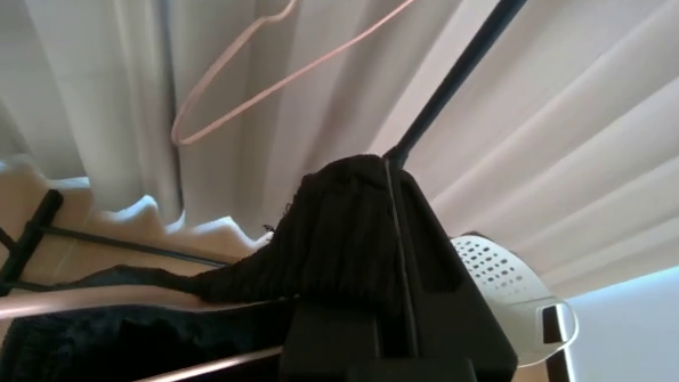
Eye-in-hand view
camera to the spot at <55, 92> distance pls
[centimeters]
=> Estimated at 79.8 centimeters.
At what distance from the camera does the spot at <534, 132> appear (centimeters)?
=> That's 67.5 centimeters.
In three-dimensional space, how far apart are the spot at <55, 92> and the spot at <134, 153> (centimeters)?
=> 22.1 centimeters or so.
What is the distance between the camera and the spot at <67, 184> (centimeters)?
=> The spot at <67, 184> sits about 113.2 centimeters away.
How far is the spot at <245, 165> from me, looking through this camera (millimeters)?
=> Around 945 millimeters.
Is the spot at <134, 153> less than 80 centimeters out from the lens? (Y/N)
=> N
